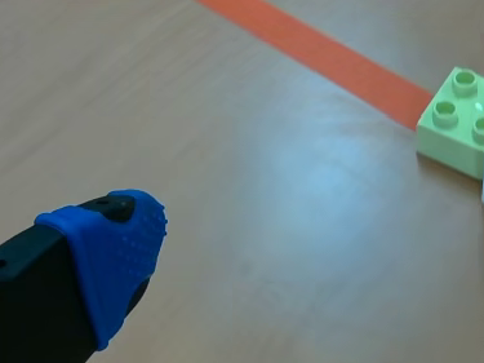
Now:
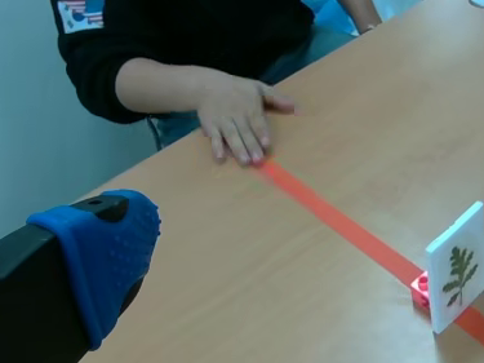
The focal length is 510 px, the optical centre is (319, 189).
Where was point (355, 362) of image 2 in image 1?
[283, 263]
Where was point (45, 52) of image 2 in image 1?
out of view
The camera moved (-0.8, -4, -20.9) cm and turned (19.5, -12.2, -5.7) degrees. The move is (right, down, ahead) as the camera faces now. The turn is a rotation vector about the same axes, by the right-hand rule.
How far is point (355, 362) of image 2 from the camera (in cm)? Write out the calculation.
In image 1: (283, 263)
Lens distortion: small
Corrected for the turn = (283, 263) rotated by (-19.5, 12.2, 5.7) degrees = (378, 460)
Disparity in y = 460 - 362 = 98 px
Pixels from centre = 460 - 189 = 271 px
Depth = (focal length · move down - pixels from centre · move ahead) / disparity = (510 · (-4) - 271 · (-20.9)) / 98 = (-2040 - (-5663.9)) / 98 = 3623.9 / 98 = 37.0 cm
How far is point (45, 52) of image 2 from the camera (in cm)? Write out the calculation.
In image 1: out of view, so can't triangulate
Depth by eye ≈ 92.0 cm
